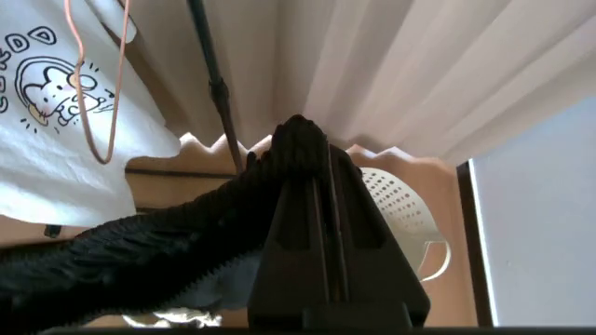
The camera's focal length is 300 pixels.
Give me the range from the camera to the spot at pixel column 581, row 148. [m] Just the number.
0.870
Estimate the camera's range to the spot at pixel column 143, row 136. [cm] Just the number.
84.9
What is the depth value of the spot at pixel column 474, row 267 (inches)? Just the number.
50.3
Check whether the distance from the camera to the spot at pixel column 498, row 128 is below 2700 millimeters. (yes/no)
yes
